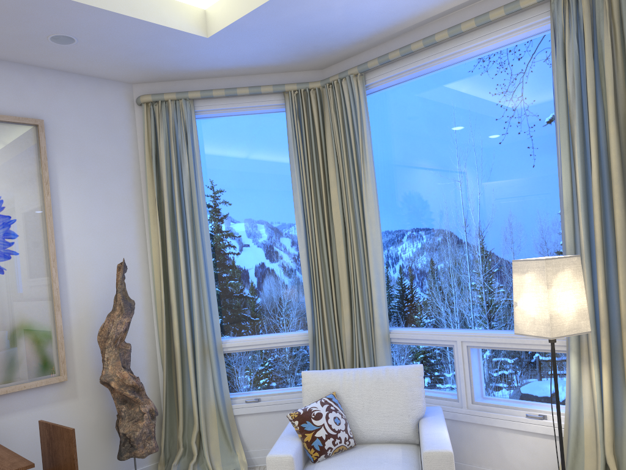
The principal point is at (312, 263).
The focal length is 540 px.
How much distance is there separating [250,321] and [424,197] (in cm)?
137

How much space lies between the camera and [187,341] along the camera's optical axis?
336cm

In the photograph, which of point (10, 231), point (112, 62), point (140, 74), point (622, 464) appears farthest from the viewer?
point (140, 74)

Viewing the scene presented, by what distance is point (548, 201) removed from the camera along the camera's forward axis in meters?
2.63

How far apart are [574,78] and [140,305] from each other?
8.77 feet

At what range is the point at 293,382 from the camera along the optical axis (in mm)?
3507

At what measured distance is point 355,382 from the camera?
108 inches

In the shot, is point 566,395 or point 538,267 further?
point 566,395

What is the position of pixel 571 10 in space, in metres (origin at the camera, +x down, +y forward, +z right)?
(-1.11, 2.36, 1.13)

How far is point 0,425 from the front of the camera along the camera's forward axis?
2807 mm

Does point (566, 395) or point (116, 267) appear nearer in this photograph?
point (566, 395)

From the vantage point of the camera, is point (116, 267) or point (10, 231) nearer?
point (10, 231)

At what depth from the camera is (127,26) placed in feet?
8.68

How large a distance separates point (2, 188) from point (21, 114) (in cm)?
43

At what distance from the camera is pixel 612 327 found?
234 cm

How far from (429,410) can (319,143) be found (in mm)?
1742

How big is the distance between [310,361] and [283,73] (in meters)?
1.85

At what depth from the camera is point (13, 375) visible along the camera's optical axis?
2852 mm

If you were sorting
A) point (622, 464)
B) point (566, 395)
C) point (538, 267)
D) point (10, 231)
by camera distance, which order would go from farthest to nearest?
point (10, 231) > point (566, 395) > point (622, 464) > point (538, 267)

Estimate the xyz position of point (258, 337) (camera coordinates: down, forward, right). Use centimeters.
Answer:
(47, 351, -35)

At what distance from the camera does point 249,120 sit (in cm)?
355

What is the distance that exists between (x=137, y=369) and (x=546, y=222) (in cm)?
249

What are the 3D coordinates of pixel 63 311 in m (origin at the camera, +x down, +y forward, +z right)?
(0.27, 3.07, -1.41)
